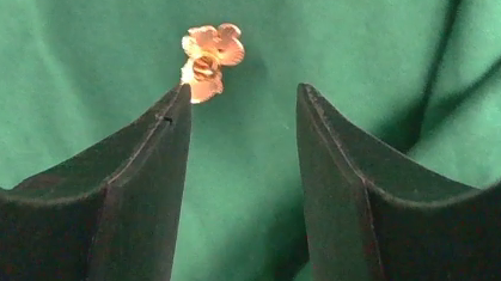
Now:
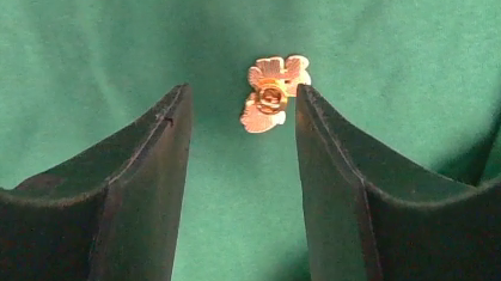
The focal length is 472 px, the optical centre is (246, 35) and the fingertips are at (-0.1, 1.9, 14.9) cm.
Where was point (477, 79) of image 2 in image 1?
[405, 42]
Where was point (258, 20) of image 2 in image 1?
out of view
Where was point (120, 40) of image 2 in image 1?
[59, 13]
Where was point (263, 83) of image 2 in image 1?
[198, 52]
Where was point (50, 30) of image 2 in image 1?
out of view
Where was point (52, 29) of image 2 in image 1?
out of view
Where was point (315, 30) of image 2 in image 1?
out of view
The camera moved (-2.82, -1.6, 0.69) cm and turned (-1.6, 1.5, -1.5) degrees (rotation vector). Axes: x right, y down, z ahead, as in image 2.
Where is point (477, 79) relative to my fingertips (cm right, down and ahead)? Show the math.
Match in image 1: (405, 42)
Lens distortion: small
With the camera's turn undone = (405, 42) rotated by (1.6, -1.5, 1.5) degrees = (391, 33)
Disparity in x = 391 − 477 = -86 px
Pixels from centre = 391 − 246 = 145 px
Depth = (focal length × move right − pixels from centre × move ahead) ÷ disparity = (472 × (-2.82) − 145 × 0.69) ÷ (-86) = (-1331.04 − 100.05) ÷ (-86) = -1431.09 ÷ (-86) = 16.6 cm
Right of the camera = (x − centre x) × depth ÷ focal length = (477 − 246) × 16.6 ÷ 472 = 8.1 cm
Down from the camera = (y − centre y) × depth ÷ focal length = (79 − 35) × 16.6 ÷ 472 = 1.5 cm
From the fingertips = (right, down, depth) − fingertips = (8.1, 1.5, 16.6) − (-0.1, 1.9, 14.9) = (8.2, -0.4, 1.7) cm
Between the fingers? no
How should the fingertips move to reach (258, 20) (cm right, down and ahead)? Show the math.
Match in image 1: out of view, so can't triangulate
Depth by eye ≈ 15.6 cm
Right of the camera = (x − centre x) × depth ÷ focal length = (258 − 246) × 15.6 ÷ 472 = 0.4 cm
Down from the camera = (y − centre y) × depth ÷ focal length = (20 − 35) × 15.6 ÷ 472 = -0.5 cm
From the fingertips = (right, down, depth) − fingertips = (0.4, -0.5, 15.6) − (-0.1, 1.9, 14.9) = (0.5, -2.4, 0.7) cm
Between the fingers? no
